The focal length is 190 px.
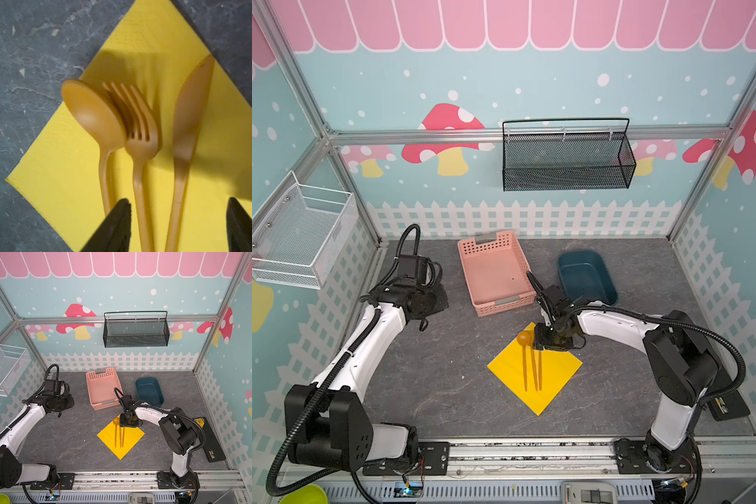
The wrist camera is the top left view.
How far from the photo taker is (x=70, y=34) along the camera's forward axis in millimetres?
113

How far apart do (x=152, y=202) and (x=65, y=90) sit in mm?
83

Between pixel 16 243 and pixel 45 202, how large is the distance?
0.364 feet

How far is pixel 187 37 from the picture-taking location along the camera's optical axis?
0.253 feet

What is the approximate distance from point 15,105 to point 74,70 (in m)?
0.067

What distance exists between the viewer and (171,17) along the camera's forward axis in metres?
0.078

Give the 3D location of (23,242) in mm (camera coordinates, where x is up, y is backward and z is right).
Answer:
(-119, -265, -105)

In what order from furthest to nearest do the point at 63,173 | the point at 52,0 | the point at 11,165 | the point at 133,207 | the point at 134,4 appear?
the point at 11,165 > the point at 63,173 > the point at 133,207 > the point at 52,0 > the point at 134,4

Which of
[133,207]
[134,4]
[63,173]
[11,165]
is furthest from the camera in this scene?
[11,165]

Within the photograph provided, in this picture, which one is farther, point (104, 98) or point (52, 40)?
point (52, 40)

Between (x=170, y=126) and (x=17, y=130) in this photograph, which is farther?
(x=17, y=130)

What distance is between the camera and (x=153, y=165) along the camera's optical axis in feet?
0.385

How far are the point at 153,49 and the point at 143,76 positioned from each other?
0.047 ft

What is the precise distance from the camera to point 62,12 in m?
0.110

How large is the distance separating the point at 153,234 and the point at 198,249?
0.104 ft

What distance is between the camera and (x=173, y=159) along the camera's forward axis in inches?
4.25

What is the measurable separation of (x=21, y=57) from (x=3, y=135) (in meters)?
0.077

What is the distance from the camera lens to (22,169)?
0.196m

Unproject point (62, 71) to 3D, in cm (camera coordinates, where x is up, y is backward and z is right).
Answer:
(3.2, -12.8, -3.7)

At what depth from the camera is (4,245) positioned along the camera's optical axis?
0.976 ft

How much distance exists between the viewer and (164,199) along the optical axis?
123 mm

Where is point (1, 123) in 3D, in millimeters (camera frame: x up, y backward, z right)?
(4, -186, -94)
